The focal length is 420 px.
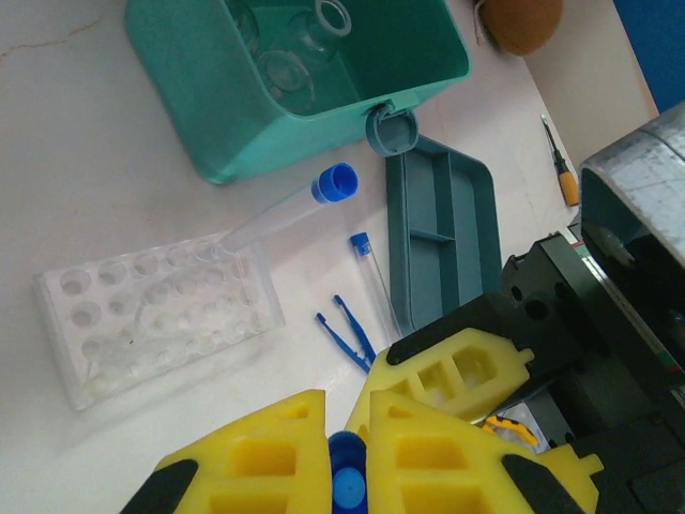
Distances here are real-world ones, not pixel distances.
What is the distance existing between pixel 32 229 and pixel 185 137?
113 mm

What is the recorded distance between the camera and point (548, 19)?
59.3 centimetres

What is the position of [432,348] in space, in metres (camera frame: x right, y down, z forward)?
(0.025, 0.026, 0.118)

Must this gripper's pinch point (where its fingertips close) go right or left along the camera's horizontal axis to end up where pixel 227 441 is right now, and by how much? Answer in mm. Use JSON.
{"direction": "left", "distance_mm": 21}

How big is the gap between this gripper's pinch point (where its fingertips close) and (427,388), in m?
0.033

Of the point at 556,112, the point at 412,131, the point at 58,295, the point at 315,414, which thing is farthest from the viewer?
the point at 556,112

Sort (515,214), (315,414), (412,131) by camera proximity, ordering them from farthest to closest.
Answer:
1. (515,214)
2. (412,131)
3. (315,414)

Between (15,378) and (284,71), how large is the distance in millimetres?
268

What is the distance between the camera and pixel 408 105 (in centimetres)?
28.6

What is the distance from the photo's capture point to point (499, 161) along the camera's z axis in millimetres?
583

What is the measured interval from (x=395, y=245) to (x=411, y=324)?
0.079 m

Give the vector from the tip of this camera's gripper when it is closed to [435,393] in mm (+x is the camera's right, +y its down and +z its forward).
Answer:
(24, 3, 23)

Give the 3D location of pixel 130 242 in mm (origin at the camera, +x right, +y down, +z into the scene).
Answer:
(-142, -9, 279)

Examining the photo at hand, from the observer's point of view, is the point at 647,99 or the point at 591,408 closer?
the point at 591,408

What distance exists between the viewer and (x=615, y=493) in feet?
0.303

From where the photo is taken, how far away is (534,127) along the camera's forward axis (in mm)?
669

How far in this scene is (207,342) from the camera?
29.3 cm

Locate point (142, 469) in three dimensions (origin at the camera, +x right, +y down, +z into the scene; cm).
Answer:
(-12.3, 13.1, 25.6)

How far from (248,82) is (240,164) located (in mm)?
73

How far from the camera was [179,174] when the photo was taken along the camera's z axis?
1.013ft

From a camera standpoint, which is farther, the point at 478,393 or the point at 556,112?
the point at 556,112

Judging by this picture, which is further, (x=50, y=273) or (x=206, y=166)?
(x=206, y=166)

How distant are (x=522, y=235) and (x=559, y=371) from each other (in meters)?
0.506

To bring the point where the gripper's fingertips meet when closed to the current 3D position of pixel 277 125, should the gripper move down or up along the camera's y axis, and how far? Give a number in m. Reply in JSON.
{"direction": "up", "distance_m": 0.108}

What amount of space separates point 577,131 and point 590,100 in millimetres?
56

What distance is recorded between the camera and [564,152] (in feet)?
2.366

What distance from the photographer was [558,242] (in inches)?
4.70
